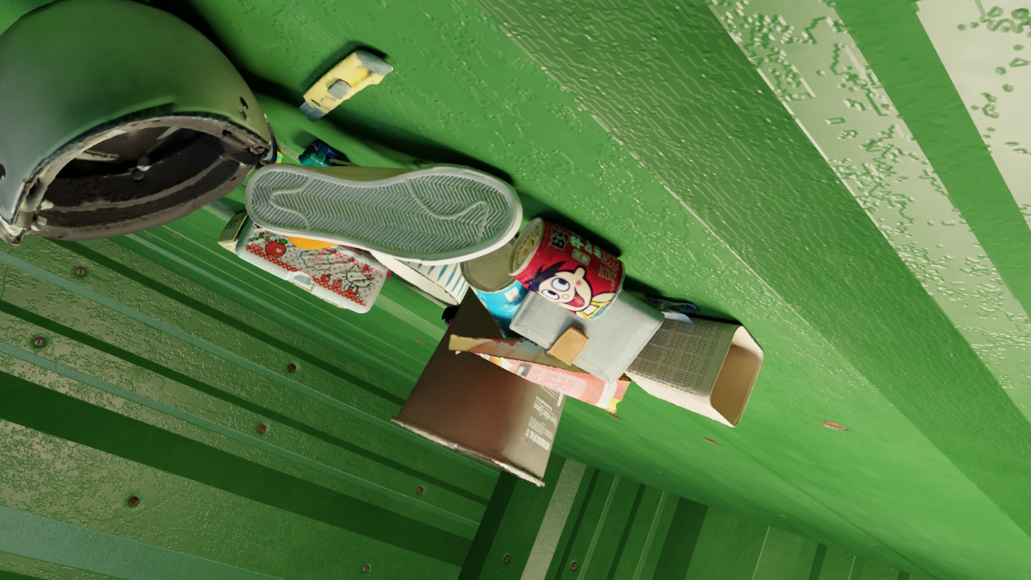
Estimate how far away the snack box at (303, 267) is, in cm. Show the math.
Edge pixels: (229, 219), (379, 293)
Physical size parallel to the image plane ≈ 27.6 cm
Apparent size = √((379 − 229)² + (293 − 219)²) = 167 px
Focal length ≈ 740 px
Distance = focal length × physical size ÷ apparent size = 740 × 27.6 ÷ 167 = 122.3 cm
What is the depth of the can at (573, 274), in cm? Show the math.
Edge pixels: (514, 241), (617, 295)
Physical size parallel to the image plane ≈ 10.8 cm
Apparent size = √((617 − 514)² + (295 − 241)²) = 116 px
Distance = focal length × physical size ÷ apparent size = 740 × 10.8 ÷ 116 = 68.9 cm
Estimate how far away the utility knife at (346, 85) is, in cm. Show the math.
Edge pixels: (300, 109), (383, 59)
Physical size parallel to the image plane ≈ 7.8 cm
Apparent size = √((383 − 300)² + (109 − 59)²) = 97 px
Distance = focal length × physical size ÷ apparent size = 740 × 7.8 ÷ 97 = 59.5 cm
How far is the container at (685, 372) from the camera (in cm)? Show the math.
Edge pixels: (637, 354), (748, 399)
Physical size parallel to the image plane ≈ 12.8 cm
Apparent size = √((748 − 637)² + (399 − 354)²) = 120 px
Distance = focal length × physical size ÷ apparent size = 740 × 12.8 ÷ 120 = 78.9 cm
